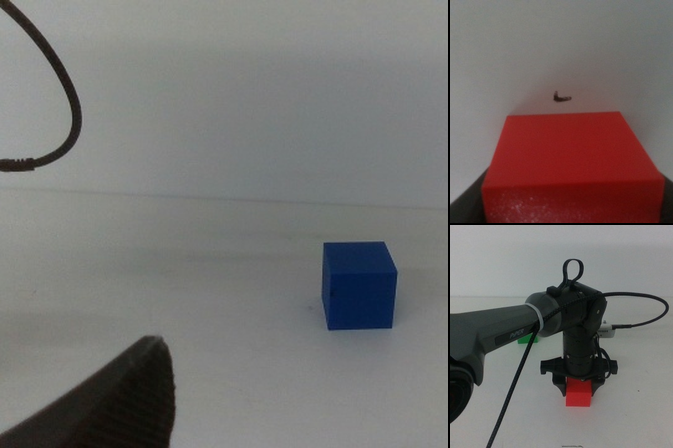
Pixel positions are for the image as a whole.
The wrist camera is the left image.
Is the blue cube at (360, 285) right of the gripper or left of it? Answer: Right.
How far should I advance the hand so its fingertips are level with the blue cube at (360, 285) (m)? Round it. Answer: Approx. 0.27 meters.
